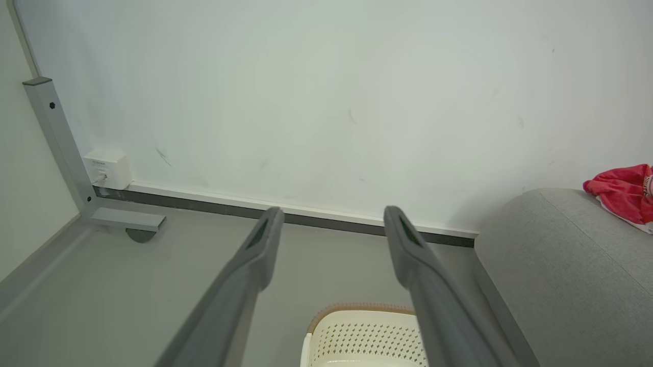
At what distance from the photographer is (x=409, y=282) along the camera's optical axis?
0.260 feet

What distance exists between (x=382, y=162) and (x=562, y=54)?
453 mm

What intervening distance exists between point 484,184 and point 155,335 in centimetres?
87.3

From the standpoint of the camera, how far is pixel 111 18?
481 millimetres

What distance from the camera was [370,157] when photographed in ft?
2.174

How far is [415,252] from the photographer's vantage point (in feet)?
0.262

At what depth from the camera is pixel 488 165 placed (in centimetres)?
67.5

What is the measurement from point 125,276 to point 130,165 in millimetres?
304

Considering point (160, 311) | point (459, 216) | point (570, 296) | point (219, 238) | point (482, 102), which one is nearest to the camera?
point (570, 296)

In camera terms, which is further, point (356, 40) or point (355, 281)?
point (355, 281)

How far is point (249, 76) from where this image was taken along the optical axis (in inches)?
21.64

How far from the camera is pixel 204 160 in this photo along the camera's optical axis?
2.185 feet

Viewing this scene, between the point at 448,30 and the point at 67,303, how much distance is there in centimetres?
95.5

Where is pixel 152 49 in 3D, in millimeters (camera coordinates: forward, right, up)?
(516, -373, 310)

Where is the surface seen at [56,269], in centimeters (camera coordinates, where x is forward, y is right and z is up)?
(52.3, -60.1, -16.9)

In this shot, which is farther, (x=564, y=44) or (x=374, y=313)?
(x=564, y=44)

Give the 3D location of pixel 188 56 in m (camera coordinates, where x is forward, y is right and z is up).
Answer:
(0.525, -0.297, 0.296)

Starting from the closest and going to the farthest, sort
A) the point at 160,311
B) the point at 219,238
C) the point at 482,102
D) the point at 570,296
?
the point at 570,296 → the point at 160,311 → the point at 482,102 → the point at 219,238

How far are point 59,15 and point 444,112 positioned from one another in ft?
2.834

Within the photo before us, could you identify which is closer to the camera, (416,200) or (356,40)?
(356,40)

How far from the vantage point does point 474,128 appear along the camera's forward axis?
2.021ft

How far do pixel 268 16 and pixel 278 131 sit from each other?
0.787 feet

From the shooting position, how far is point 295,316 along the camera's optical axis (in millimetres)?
548
